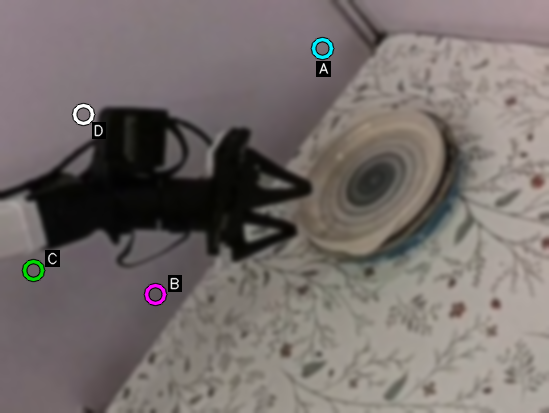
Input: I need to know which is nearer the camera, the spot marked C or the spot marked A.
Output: spot marked C
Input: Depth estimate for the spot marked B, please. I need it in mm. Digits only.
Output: 883
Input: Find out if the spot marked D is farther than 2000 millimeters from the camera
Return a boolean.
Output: False
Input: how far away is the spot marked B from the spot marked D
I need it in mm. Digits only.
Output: 275
